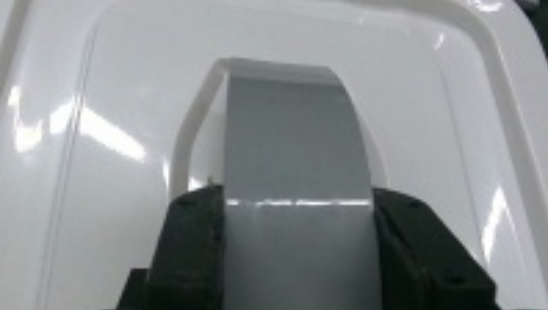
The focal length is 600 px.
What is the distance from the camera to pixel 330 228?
9.5 centimetres

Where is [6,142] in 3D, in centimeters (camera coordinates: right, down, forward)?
(-8.5, -0.4, 18.7)

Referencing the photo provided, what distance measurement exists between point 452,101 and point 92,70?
0.135 meters

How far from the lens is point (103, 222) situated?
0.596 feet

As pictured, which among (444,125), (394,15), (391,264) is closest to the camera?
(391,264)

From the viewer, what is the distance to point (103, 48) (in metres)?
0.215

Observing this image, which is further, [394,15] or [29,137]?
[394,15]

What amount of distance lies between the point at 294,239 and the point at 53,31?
15.6cm

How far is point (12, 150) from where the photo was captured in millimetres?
186

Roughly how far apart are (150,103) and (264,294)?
5.11 inches

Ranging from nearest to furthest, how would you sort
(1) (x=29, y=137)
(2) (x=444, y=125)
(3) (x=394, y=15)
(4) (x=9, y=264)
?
(4) (x=9, y=264) → (1) (x=29, y=137) → (2) (x=444, y=125) → (3) (x=394, y=15)

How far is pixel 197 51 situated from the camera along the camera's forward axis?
22.3cm

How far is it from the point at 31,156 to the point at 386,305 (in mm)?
137

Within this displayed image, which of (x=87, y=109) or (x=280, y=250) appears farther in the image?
(x=87, y=109)

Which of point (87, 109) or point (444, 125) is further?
point (444, 125)

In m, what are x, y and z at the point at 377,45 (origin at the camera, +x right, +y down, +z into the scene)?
(0.041, -0.043, 0.244)

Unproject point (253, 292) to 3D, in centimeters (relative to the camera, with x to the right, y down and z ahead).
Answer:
(-0.3, 2.1, 9.0)

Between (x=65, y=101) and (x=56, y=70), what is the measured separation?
13 millimetres

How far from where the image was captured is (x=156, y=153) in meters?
0.198

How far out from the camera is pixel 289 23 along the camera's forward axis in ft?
0.785

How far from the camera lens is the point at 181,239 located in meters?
0.085

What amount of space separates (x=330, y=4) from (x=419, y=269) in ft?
0.606

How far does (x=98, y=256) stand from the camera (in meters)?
0.176
